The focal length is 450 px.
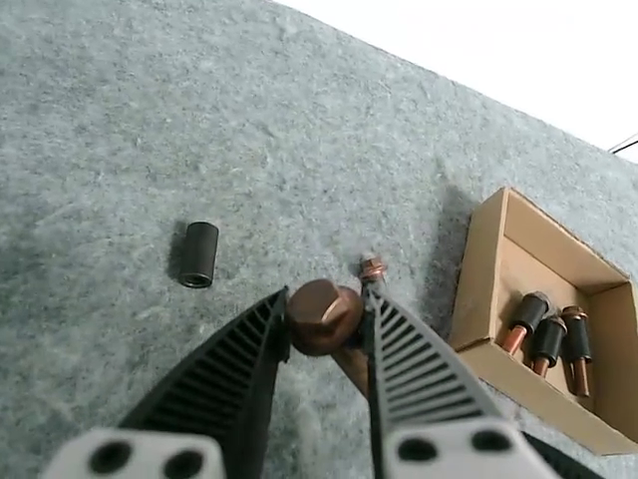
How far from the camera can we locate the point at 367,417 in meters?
0.25

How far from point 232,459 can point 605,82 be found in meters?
0.59

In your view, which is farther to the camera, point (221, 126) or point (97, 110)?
point (221, 126)

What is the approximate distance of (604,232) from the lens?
49.6 centimetres

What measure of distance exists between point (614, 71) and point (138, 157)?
19.91 inches

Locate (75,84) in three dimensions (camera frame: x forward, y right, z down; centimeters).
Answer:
(26.5, -14.3, -9.1)

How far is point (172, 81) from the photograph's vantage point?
0.30 meters

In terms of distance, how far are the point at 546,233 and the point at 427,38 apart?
0.736ft

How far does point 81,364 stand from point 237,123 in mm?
183

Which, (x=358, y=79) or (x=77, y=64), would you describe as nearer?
(x=77, y=64)

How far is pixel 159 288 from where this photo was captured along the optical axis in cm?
23.0

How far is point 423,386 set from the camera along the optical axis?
8.9 centimetres

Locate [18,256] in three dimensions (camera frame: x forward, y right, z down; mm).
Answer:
(206, -138, 8)

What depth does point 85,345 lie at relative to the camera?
7.96 inches

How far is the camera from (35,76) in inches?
10.04

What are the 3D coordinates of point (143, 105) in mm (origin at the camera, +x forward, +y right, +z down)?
(281, -110, -83)

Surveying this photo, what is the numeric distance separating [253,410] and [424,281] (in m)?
0.25

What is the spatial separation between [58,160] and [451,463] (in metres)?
0.24

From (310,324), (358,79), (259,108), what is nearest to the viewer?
(310,324)

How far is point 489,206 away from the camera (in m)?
0.36

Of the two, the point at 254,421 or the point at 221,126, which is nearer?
the point at 254,421

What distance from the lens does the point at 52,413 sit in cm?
18.5

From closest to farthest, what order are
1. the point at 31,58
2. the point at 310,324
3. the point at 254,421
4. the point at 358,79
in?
the point at 254,421 < the point at 310,324 < the point at 31,58 < the point at 358,79
